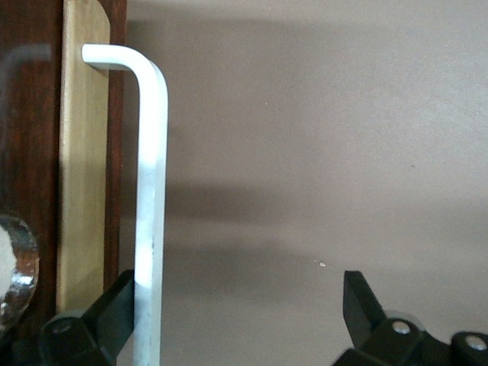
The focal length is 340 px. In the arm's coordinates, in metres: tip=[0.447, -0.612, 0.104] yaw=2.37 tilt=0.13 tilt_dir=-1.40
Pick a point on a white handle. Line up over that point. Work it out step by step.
White handle: at (104, 56)
Going straight down, the gripper lands at: (268, 234)
Gap right in the image: about -0.047 m
Gap up in the image: about 0.105 m
Image right, in the arm's axes = (cos(yaw), sin(yaw)) = (cos(2.37), sin(2.37)) = (-0.717, 0.697)
Image up, in the arm's axes = (-sin(yaw), cos(yaw)) = (-0.697, -0.717)
Move = gap right * image right + gap up * image up = -0.047 * (-0.717, 0.697) + 0.105 * (-0.697, -0.717) = (-0.039, -0.108) m
Goal = tip + move = (0.447, -0.612) + (-0.039, -0.108) = (0.408, -0.720) m
Distance to move = sqrt((-0.039)^2 + (-0.108)^2) = 0.115 m
Already lined up (within 0.02 m)? 0.115 >= 0.02, so no
